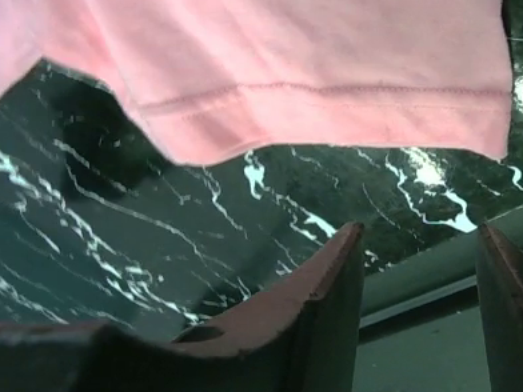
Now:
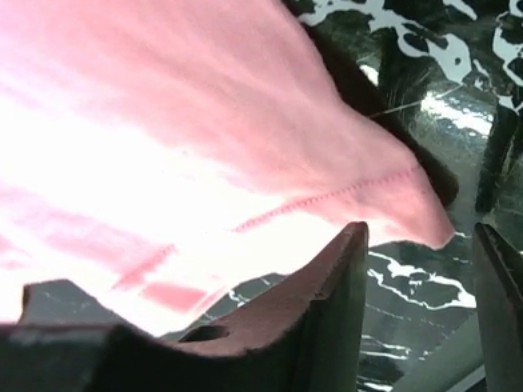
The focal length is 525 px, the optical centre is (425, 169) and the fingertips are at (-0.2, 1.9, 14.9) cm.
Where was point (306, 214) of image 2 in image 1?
[390, 98]
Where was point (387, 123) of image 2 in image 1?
[508, 48]
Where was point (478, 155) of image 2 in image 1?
out of view
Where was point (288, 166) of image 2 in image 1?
[407, 52]
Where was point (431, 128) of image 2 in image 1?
out of view
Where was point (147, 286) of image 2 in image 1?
[197, 113]
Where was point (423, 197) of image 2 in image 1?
[503, 117]
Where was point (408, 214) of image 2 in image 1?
[481, 126]
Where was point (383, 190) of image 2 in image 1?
[473, 100]
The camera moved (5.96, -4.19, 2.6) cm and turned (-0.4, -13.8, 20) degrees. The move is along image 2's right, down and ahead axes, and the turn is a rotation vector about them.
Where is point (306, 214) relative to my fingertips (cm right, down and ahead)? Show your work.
Match in image 1: (390, 98)
Lens distortion: small
Without the rotation = (390, 98) rotated by (0.4, 13.8, -20) degrees = (492, 88)
Parallax in x = 492 - 306 = 186 px
Pixels from centre = 492 - 425 = 67 px
Depth = (focal length * move right - pixels from centre * move ahead) / parallax = (525 * 5.96 - 67 * 2.6) / 186 = (3129 - 174.2) / 186 = 2954.8 / 186 = 15.9 cm
Right of the camera = (x - centre x) * depth / focal length = (306 - 425) * 15.9 / 525 = -3.6 cm
Down from the camera = (y - centre y) * depth / focal length = (214 - 169) * 15.9 / 525 = 1.4 cm
From the fingertips = (right, down, depth) - fingertips = (-3.6, 1.4, 15.9) - (-0.2, 1.9, 14.9) = (-3.4, -0.5, 1.0) cm
Between the fingers? maybe
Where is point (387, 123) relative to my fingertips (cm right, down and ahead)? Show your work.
Match in image 1: (508, 48)
Lens distortion: small
Without the rotation = (508, 48) rotated by (0.4, 13.8, -20) degrees = (591, -8)
Parallax in x = 591 - 387 = 204 px
Pixels from centre = 591 - 425 = 166 px
Depth = (focal length * move right - pixels from centre * move ahead) / parallax = (525 * 5.96 - 166 * 2.6) / 204 = (3129 - 431.6) / 204 = 2697.4 / 204 = 13.2 cm
Right of the camera = (x - centre x) * depth / focal length = (387 - 425) * 13.2 / 525 = -1.0 cm
Down from the camera = (y - centre y) * depth / focal length = (123 - 169) * 13.2 / 525 = -1.2 cm
From the fingertips = (right, down, depth) - fingertips = (-1.0, -1.2, 13.2) - (-0.2, 1.9, 14.9) = (-0.8, -3.1, -1.7) cm
Between the fingers? no
